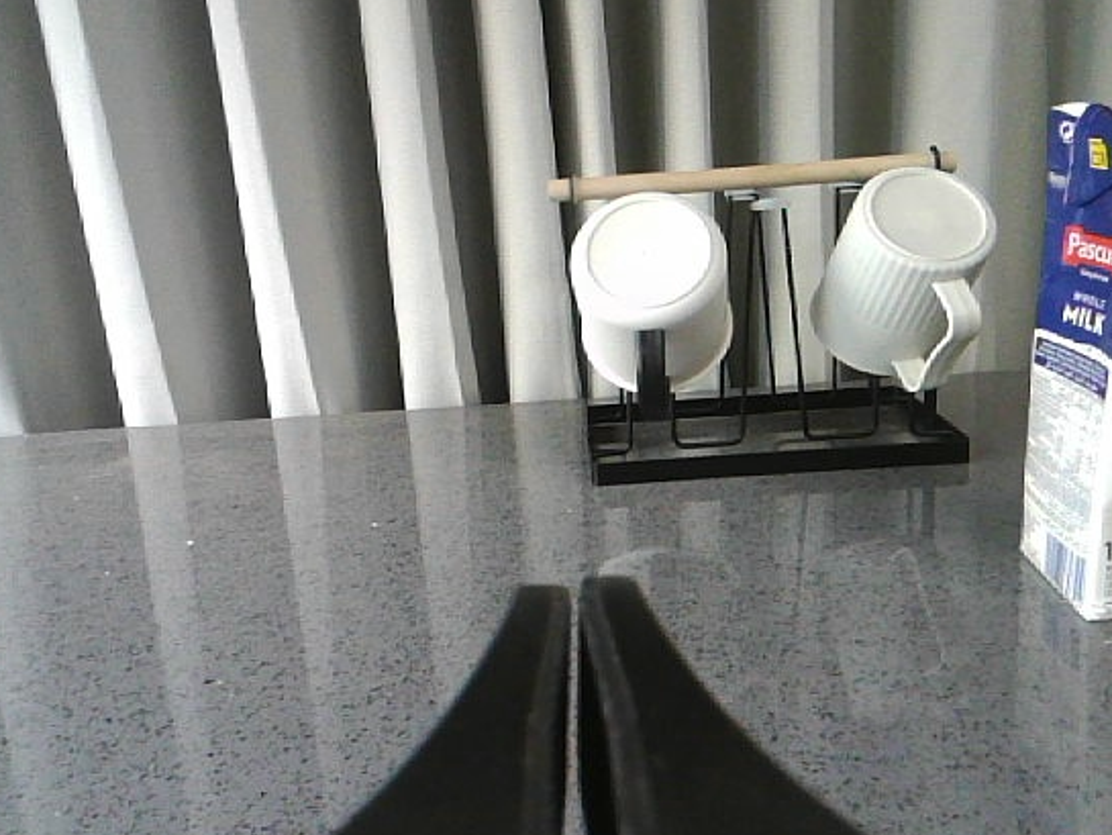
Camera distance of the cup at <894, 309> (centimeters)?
Approximately 55cm.

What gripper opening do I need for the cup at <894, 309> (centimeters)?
Around 8cm across.

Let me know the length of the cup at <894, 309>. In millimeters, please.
Roughly 120mm at its longest.

